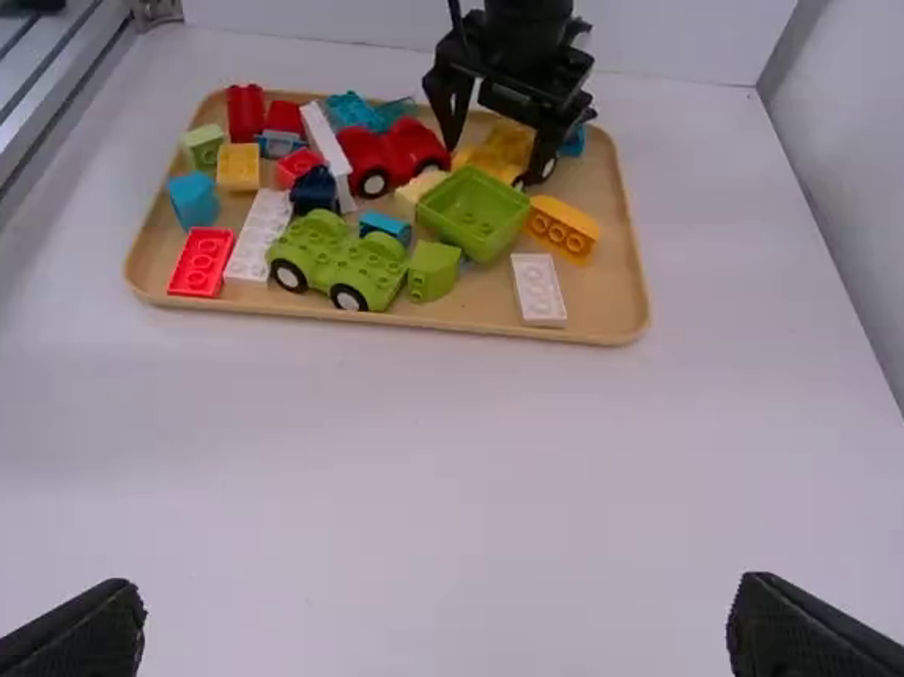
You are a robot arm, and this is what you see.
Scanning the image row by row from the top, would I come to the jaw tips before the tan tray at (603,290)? No.
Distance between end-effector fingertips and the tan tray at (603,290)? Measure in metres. Approx. 0.413 meters.
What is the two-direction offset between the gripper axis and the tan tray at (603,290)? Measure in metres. Right: 0.125 meters, down: 0.068 meters.
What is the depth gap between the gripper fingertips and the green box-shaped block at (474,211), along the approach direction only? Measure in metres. Approx. 0.418 meters.
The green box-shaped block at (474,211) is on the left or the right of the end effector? Right.
